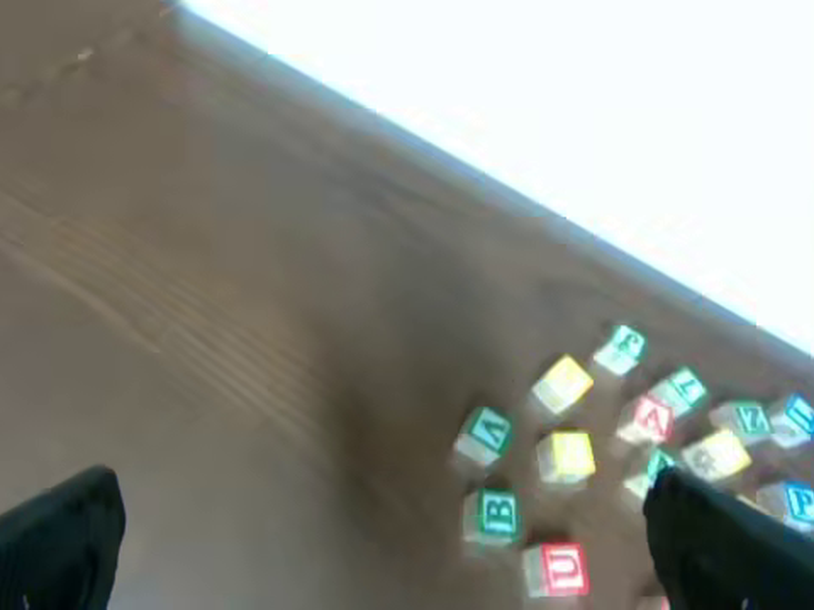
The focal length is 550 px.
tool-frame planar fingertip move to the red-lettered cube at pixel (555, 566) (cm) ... right: 11.6; down: 24.2
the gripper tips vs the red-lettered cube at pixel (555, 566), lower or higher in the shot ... higher
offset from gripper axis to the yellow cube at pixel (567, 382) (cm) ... right: 14.9; down: 17.5
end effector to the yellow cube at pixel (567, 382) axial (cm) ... 29.7
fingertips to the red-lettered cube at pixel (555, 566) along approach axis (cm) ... 17.9
